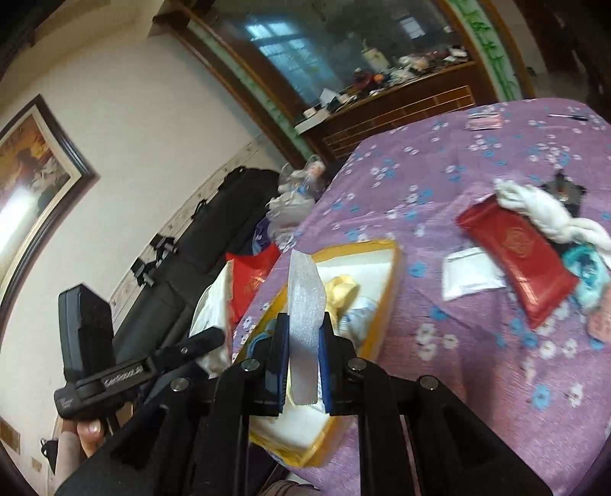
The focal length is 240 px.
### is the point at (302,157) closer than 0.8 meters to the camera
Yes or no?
No

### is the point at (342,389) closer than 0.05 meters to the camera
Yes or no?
No

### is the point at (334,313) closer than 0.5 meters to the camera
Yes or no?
Yes

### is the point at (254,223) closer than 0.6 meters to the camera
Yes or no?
No

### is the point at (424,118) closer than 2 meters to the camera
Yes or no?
Yes

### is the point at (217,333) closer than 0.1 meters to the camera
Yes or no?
No

